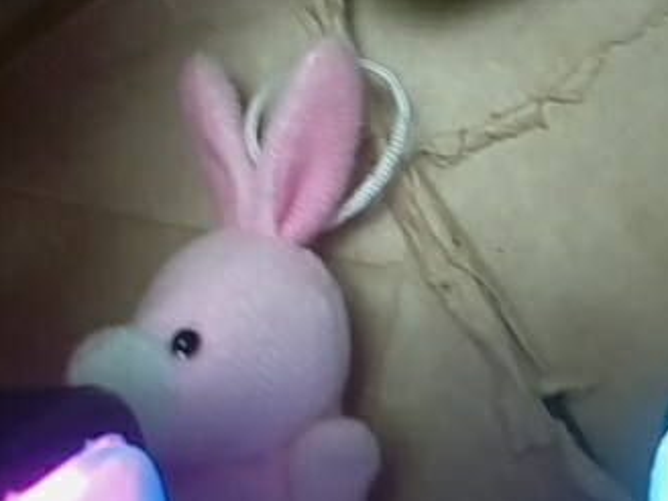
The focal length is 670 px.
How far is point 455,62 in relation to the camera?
0.125m

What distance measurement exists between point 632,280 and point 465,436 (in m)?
0.042

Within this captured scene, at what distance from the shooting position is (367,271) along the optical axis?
0.125m

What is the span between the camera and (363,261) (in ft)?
0.412

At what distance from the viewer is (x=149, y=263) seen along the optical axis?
0.427 ft

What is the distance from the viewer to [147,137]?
13.0cm

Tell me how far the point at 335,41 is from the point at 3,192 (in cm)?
7.1

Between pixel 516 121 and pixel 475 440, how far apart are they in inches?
2.33

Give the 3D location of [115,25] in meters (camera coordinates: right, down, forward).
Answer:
(-0.043, -0.044, 0.131)

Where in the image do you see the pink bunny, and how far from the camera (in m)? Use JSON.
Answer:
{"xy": [257, 392], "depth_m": 0.101}

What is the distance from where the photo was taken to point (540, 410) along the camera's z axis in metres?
0.120

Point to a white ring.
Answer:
(359,139)

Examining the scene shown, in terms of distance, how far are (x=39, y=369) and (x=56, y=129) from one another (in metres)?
0.046

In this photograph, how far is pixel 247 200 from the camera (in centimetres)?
11.9

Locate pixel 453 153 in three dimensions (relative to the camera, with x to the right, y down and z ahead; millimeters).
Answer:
(22, -18, 124)

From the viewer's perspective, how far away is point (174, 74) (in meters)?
0.130
